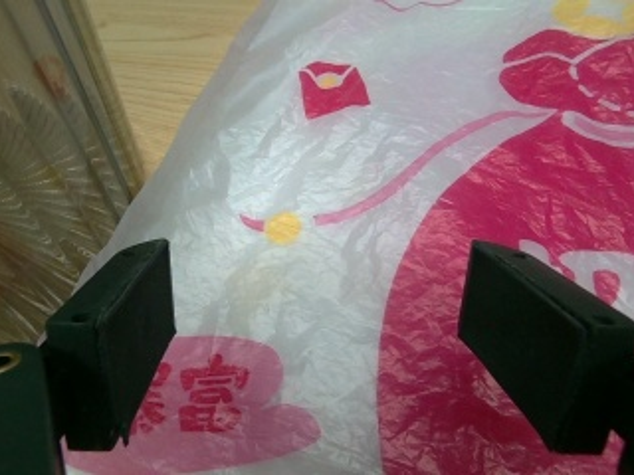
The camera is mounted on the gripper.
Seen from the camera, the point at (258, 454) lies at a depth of 10 centimeters.
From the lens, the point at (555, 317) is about 7 centimeters away.
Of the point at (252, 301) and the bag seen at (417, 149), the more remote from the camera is the bag seen at (417, 149).
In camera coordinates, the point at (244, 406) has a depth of 11 centimeters.
